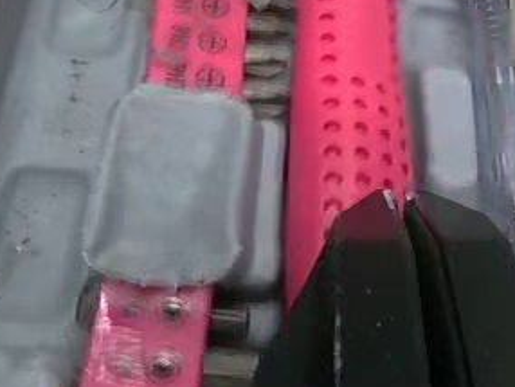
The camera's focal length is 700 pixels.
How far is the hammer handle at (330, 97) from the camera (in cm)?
12.6
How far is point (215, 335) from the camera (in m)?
0.10
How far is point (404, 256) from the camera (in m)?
0.08
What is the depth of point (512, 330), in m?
0.07
